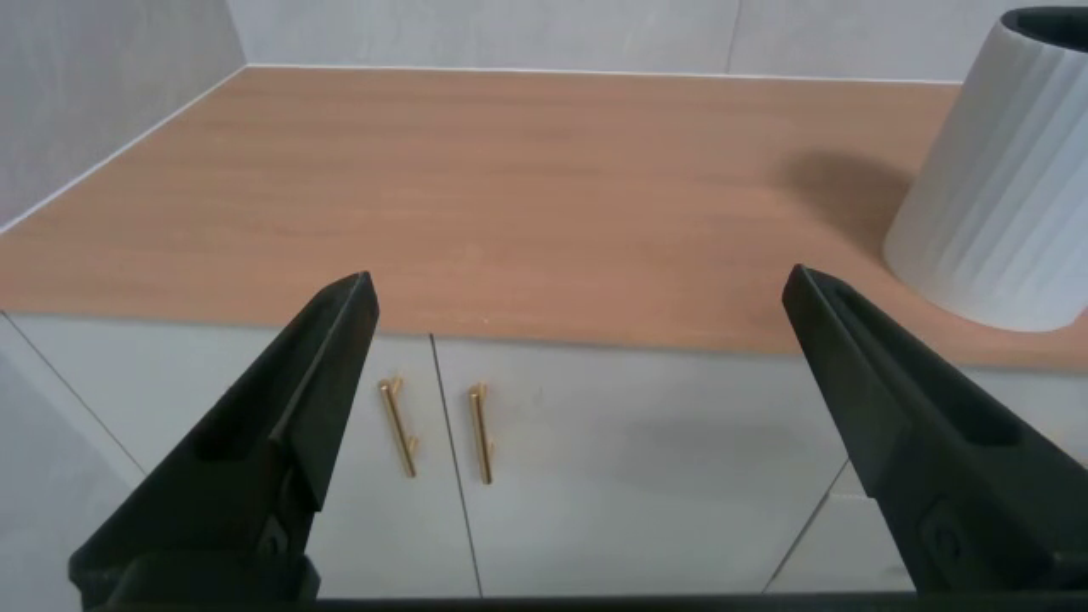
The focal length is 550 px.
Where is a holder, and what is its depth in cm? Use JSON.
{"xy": [1003, 170], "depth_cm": 36.4}
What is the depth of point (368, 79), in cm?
83.0
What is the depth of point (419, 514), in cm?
69.7
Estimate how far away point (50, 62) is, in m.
0.57
